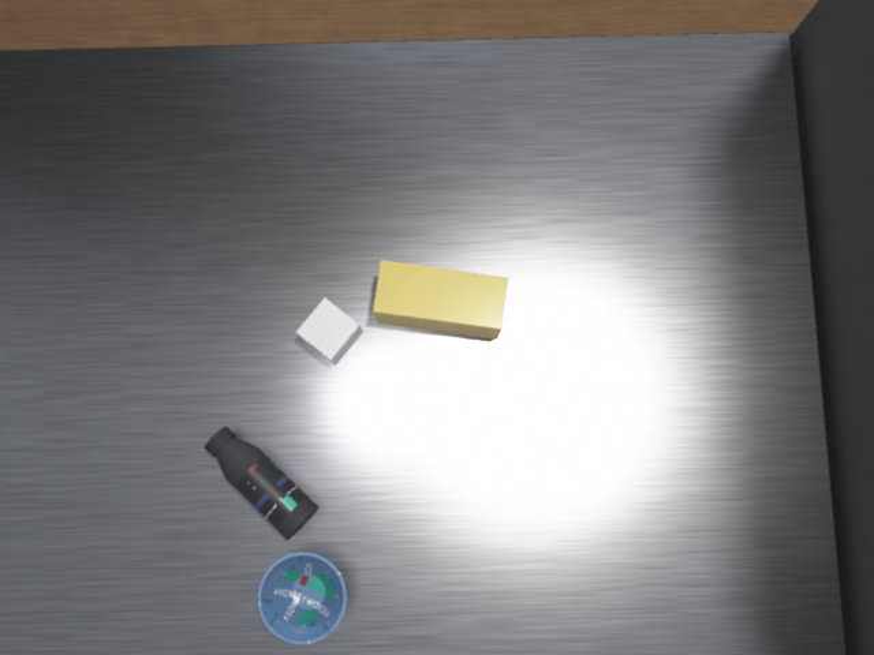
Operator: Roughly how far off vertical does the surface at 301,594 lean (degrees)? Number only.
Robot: 89
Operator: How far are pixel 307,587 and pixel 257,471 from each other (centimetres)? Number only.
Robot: 13
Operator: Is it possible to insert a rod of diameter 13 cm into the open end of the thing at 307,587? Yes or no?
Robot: no
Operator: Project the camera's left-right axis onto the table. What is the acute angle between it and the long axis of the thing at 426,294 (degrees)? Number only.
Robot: 8
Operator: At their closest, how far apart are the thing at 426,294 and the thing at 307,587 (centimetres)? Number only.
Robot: 23
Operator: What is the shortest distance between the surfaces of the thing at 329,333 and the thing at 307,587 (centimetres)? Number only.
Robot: 18
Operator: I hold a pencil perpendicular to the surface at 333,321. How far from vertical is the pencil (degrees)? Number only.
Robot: 0
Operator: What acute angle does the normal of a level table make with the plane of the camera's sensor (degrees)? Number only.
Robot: 81
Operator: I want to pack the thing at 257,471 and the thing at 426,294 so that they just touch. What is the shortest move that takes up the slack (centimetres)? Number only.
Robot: 17
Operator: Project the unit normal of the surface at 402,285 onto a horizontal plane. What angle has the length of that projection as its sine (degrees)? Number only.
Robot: 0
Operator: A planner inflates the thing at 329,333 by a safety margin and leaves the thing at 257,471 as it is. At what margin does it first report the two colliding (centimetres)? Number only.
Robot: 11
